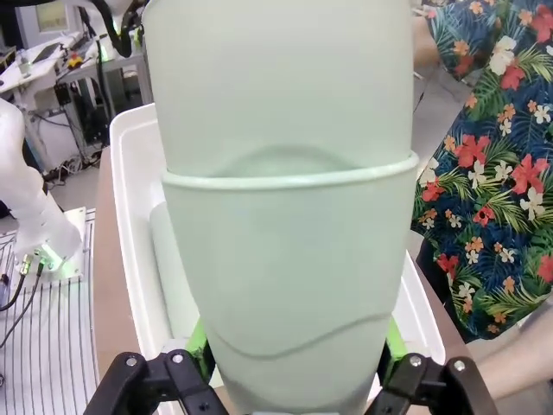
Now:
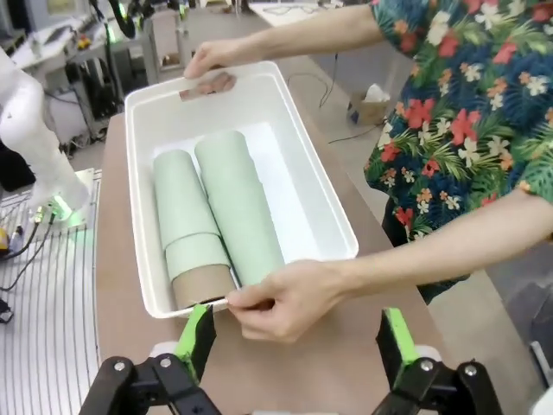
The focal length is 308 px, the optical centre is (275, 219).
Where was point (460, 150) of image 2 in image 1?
[522, 201]
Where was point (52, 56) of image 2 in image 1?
[41, 75]
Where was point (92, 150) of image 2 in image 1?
[84, 176]
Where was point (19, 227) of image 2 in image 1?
[4, 276]
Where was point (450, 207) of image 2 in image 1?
[504, 260]
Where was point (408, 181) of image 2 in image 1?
[453, 225]
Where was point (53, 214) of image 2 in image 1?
[41, 264]
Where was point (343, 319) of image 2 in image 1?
hidden
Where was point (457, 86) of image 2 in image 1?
[522, 127]
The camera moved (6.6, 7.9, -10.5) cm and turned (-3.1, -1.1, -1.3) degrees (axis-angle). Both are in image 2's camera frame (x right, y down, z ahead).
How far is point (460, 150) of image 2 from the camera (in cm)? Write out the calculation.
In image 1: (522, 201)
Lens distortion: too large to triangulate
Depth ≈ 47.4 cm
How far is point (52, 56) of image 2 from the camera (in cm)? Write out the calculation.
In image 1: (41, 75)
Lens distortion: too large to triangulate
Depth ≈ 154.7 cm
